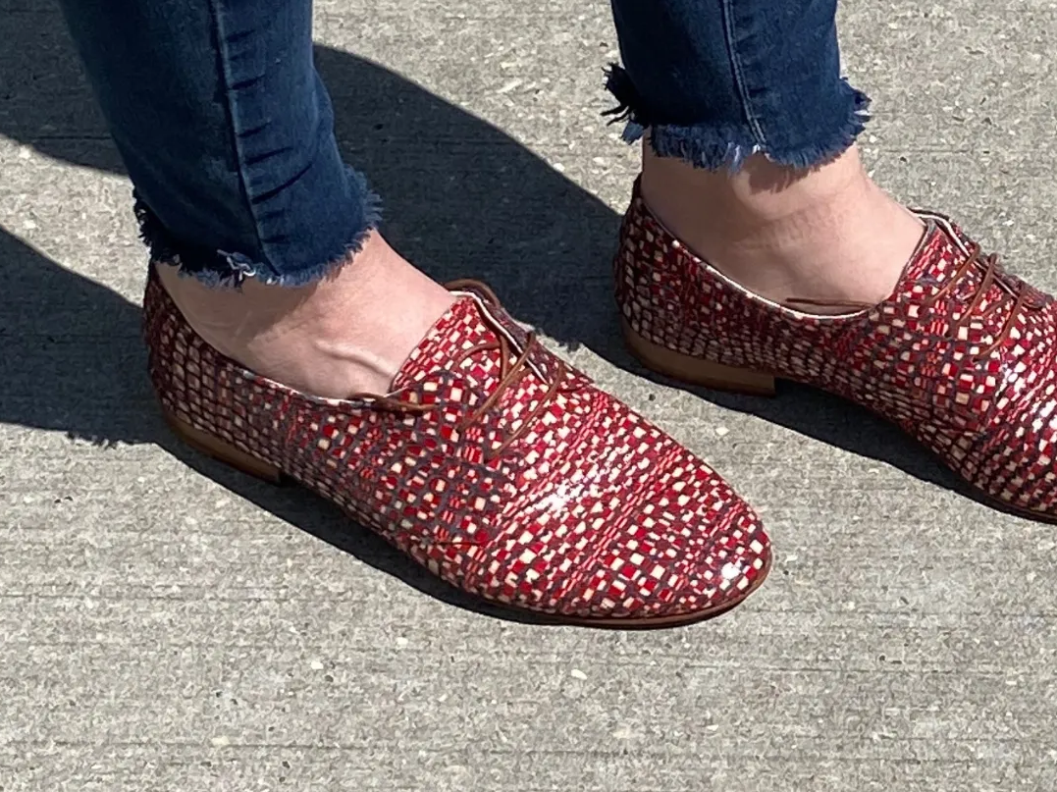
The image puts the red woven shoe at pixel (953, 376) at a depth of 1.4 m.
